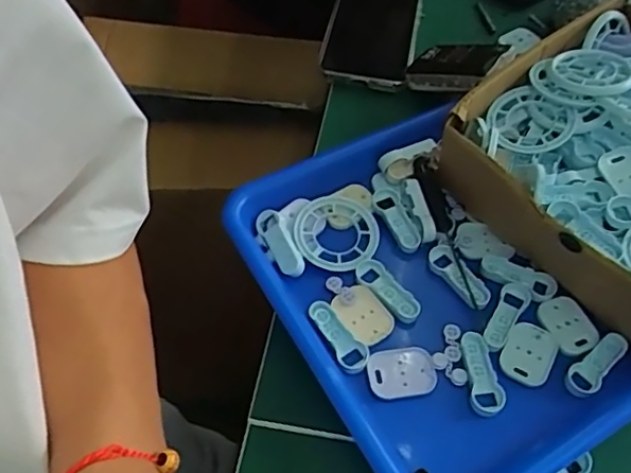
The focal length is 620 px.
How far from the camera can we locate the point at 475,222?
432 millimetres

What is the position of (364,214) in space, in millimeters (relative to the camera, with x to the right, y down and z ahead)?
(34, -15, 434)

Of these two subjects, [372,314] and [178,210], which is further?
[178,210]

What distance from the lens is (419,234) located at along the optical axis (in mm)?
424

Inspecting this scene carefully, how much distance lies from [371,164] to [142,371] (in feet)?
0.785

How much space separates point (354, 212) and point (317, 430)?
0.152 meters

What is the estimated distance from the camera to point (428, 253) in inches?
16.41

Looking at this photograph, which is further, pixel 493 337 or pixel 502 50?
pixel 502 50

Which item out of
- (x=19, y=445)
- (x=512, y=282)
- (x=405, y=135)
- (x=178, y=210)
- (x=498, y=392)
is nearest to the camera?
(x=19, y=445)

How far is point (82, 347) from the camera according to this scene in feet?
0.892

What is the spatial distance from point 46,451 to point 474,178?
289mm

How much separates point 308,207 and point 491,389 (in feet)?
0.558

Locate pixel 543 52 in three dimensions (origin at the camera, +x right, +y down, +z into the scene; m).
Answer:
(0.157, -0.127, 0.422)

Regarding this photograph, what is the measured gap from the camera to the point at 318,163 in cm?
43.7

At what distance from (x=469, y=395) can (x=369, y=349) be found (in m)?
0.064

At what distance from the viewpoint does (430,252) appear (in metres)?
0.416

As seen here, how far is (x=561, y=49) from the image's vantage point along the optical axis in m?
0.433

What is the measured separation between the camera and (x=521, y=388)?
365 mm

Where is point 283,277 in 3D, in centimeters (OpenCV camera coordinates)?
(-2.1, 2.7, 40.6)

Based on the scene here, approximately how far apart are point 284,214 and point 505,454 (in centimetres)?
20.8

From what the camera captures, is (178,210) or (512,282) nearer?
(512,282)

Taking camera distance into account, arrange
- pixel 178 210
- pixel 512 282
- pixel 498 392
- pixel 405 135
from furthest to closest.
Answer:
pixel 178 210, pixel 405 135, pixel 512 282, pixel 498 392

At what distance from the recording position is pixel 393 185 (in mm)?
445
